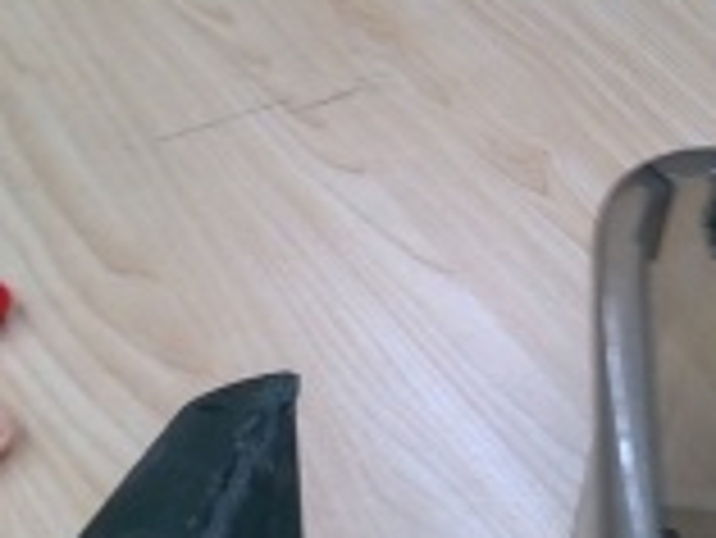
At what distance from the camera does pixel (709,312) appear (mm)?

Depth: 256 mm.

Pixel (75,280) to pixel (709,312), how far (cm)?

About 22.4 cm.

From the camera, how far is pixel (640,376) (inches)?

Close to 7.3 in.

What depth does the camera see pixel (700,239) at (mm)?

Approximately 240 mm.

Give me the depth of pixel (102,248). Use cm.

38.2 cm from the camera.

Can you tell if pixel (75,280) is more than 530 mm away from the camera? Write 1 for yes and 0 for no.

0

